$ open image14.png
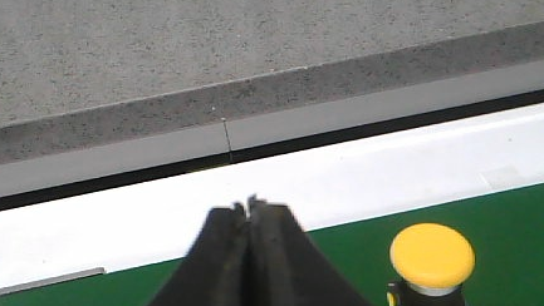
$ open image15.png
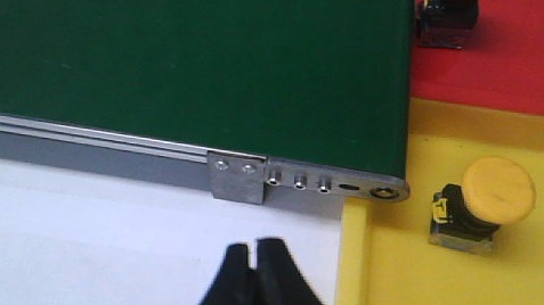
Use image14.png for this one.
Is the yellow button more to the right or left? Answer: Right
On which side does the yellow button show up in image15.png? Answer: Right
